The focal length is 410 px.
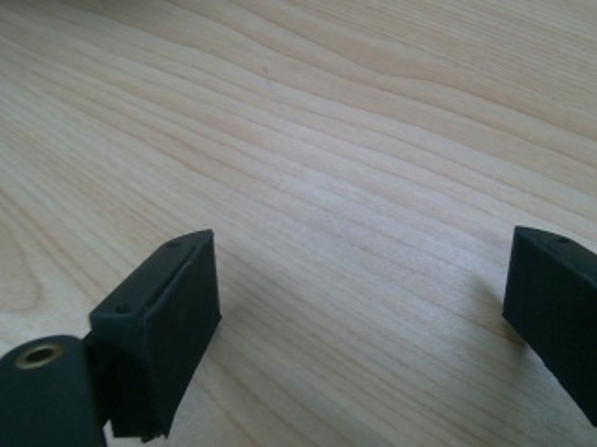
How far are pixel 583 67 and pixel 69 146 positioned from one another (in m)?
0.181

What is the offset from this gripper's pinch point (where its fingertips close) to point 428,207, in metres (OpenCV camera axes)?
(0.021, -0.011, 0.006)

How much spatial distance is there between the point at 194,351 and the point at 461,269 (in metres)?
0.071

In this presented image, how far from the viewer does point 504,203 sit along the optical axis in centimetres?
11.6

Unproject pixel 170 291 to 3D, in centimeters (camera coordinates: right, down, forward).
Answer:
(-2.2, 1.2, 7.1)

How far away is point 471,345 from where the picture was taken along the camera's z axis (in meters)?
0.099

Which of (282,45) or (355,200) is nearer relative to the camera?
(355,200)

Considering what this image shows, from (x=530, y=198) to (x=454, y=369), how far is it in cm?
5.7

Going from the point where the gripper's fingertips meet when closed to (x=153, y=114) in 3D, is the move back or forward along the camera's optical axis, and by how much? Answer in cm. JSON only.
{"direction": "forward", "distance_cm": 3.2}

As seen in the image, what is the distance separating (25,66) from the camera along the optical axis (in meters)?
0.160

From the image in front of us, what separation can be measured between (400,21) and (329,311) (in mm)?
120

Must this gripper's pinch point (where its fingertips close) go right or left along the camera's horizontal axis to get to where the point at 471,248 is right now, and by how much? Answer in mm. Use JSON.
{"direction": "right", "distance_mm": 31}

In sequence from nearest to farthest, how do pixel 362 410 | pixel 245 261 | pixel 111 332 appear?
1. pixel 111 332
2. pixel 362 410
3. pixel 245 261

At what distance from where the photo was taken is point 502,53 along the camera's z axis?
0.145 meters

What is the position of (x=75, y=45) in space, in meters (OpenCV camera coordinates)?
(-0.087, -0.070, 0.164)

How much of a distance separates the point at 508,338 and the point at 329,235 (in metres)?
0.054

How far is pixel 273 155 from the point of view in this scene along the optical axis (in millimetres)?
131

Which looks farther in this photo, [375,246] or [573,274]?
[375,246]

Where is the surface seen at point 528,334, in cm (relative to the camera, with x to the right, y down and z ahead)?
(5.1, 2.5, 8.6)

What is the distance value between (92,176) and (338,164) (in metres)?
0.078

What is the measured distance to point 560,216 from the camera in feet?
0.369

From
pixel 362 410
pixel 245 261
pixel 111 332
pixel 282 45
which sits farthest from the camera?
pixel 282 45

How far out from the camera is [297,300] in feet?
0.355

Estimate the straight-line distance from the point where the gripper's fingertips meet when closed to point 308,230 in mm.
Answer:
16

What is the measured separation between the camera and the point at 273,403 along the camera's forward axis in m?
0.097

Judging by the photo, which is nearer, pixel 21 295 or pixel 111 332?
pixel 111 332

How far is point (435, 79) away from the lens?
0.142 m
